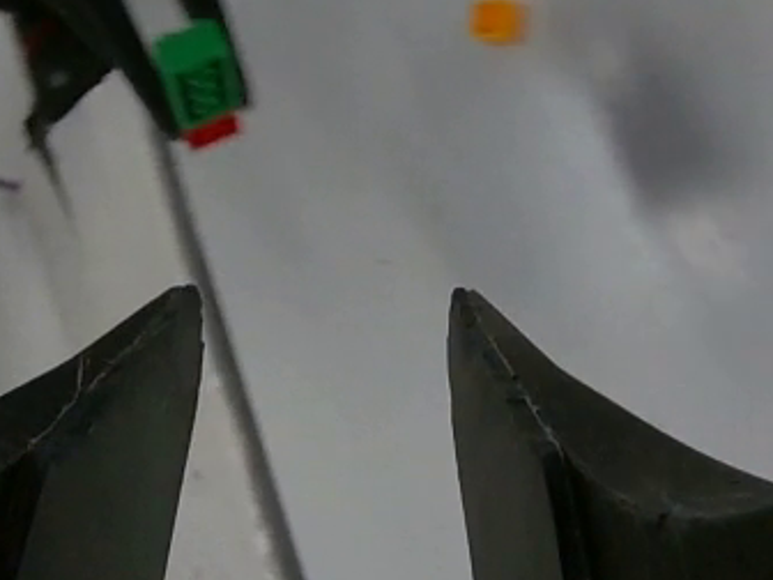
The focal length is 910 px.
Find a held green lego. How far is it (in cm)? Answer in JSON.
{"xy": [199, 74], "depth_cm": 22.5}
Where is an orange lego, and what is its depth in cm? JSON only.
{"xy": [500, 19], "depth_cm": 36.6}
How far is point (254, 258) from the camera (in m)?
0.46
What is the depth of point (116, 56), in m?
0.22
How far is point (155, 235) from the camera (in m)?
0.51
